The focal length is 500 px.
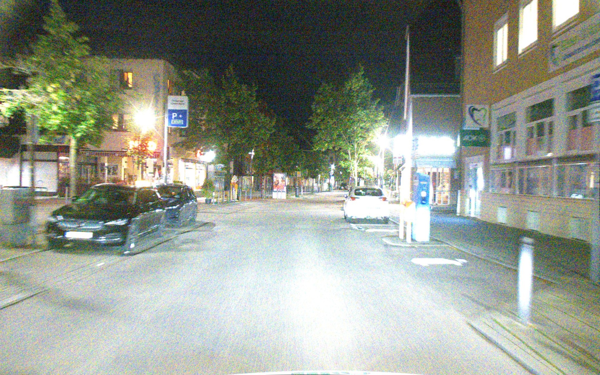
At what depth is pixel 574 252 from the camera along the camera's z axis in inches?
432

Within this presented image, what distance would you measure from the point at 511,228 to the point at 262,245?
9.04 meters

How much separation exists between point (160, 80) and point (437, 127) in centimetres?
2029

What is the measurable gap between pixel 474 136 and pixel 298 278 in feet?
49.7

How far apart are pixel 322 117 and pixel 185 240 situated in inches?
945

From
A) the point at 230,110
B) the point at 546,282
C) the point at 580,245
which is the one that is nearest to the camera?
the point at 546,282

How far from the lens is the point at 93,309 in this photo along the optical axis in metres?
6.28

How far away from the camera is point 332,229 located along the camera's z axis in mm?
17458

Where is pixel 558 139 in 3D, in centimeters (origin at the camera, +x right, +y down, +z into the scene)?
(759, -129, 1510)

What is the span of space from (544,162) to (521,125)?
8.13 feet

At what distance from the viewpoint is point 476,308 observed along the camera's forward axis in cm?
636

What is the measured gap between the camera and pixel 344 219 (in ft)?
72.2

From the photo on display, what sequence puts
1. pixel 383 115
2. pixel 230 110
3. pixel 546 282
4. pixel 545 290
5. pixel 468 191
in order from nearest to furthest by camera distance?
pixel 545 290 → pixel 546 282 → pixel 468 191 → pixel 383 115 → pixel 230 110

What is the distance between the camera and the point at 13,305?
21.0ft

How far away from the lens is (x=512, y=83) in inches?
746

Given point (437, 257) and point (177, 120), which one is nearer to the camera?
point (437, 257)

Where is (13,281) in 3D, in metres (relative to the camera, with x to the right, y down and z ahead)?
(-4.52, 1.43, 7.82)

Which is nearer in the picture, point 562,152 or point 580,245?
point 580,245

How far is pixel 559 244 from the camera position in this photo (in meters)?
12.4

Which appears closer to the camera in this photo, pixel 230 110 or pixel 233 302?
pixel 233 302

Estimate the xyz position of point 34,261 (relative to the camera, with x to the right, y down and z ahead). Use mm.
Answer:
(-5370, 1453, 10038)

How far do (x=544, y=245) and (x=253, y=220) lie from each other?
40.9 ft

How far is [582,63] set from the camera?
13.7m
